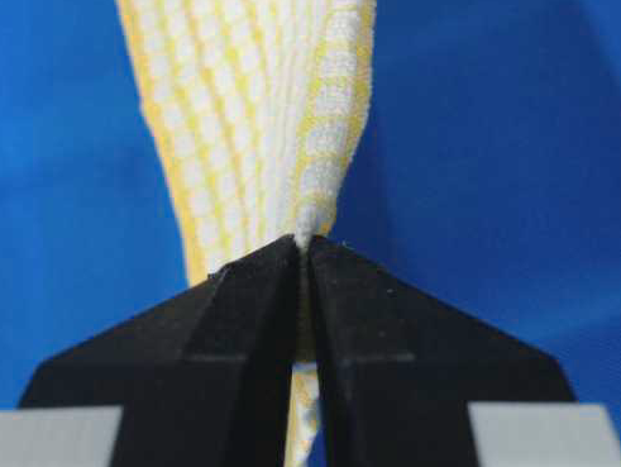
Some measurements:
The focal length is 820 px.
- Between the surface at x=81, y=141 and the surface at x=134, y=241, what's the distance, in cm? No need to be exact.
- ~6 cm.
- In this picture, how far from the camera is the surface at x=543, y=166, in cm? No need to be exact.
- ~29 cm.
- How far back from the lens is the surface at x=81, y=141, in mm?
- ~348 mm.
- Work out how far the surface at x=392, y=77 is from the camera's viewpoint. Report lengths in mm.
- ~319 mm.
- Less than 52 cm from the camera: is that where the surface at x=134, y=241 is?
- Yes.
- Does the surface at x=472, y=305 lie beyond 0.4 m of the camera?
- No.
